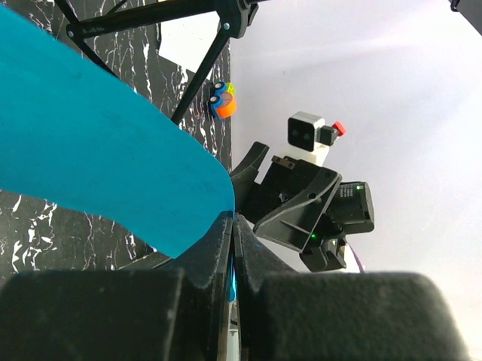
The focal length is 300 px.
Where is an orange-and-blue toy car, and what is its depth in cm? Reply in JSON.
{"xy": [221, 103], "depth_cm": 72.6}
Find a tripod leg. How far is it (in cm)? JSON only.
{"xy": [221, 39], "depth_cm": 29.7}
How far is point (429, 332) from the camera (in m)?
0.029
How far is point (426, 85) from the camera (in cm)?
68.9
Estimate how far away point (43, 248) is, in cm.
34.2
